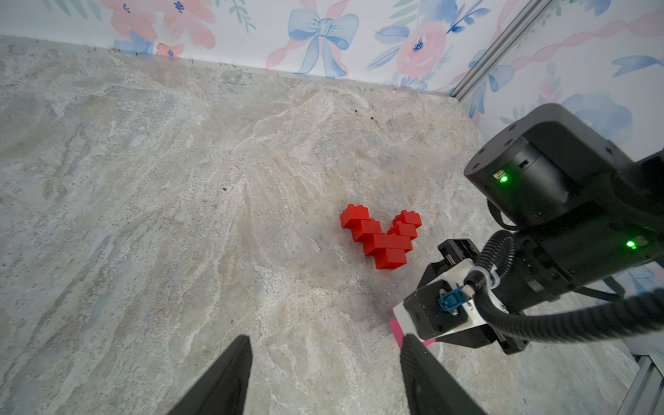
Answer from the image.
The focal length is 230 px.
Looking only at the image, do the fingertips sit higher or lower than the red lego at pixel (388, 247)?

Lower

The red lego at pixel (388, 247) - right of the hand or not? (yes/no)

Yes

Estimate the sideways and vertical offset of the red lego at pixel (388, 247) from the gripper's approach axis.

8.4 cm to the right, 9.7 cm down

